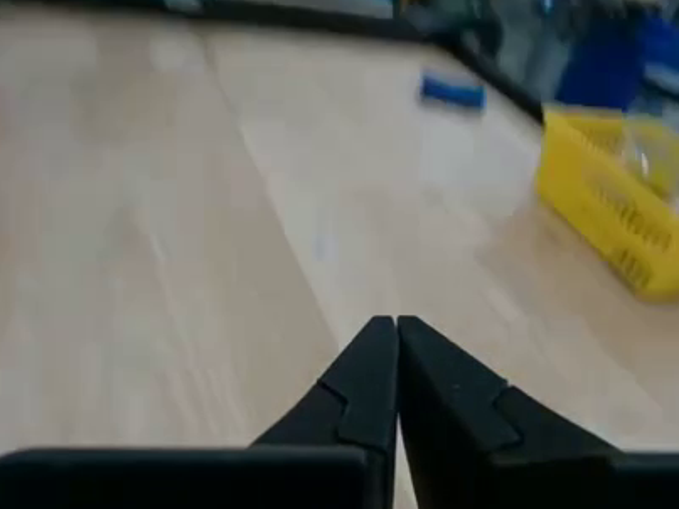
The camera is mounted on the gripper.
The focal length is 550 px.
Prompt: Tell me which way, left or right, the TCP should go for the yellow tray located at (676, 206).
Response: Right, judging by the image.

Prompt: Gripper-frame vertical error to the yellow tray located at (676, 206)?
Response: Move the gripper 39 mm down.

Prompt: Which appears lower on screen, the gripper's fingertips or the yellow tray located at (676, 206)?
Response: In the photo, the gripper's fingertips appear lower than the yellow tray located at (676, 206).

